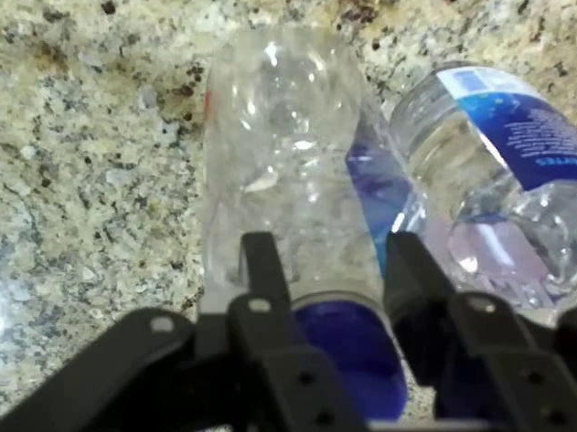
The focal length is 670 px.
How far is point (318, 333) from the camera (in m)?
0.145
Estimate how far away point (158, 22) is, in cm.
30.8
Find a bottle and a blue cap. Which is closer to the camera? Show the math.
Bottle: pixel (305, 176), depth ≈ 18.0 cm
Blue cap: pixel (342, 325), depth ≈ 14.5 cm
Depths: 14.5 < 18.0
Closer to the camera: blue cap
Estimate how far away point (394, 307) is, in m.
0.159
